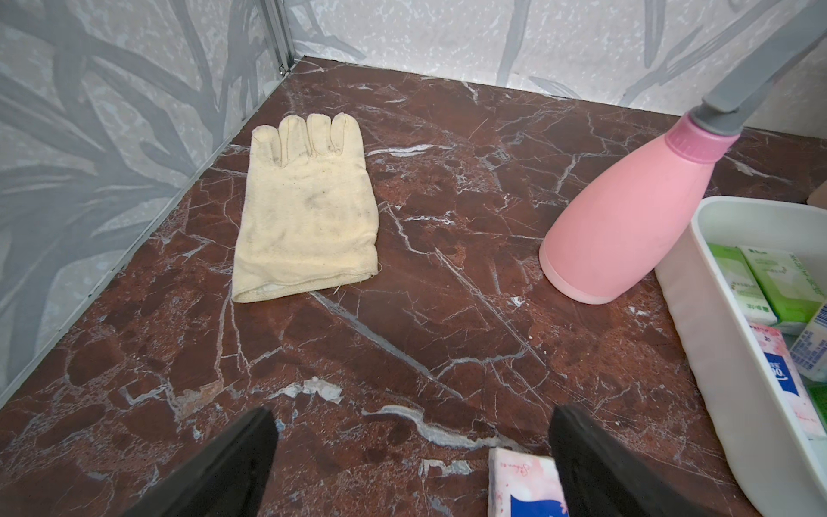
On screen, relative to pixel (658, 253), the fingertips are lower.
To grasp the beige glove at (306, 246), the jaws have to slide left.
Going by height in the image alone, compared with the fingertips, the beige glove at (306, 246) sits higher.
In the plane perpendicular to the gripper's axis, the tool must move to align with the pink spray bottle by 5.9 in right and 0.2 in up.
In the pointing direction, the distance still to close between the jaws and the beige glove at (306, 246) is 7.7 in.
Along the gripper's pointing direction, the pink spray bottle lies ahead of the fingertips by 5.3 in.
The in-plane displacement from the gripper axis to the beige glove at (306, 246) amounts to 4.1 in left and 1.3 in down.
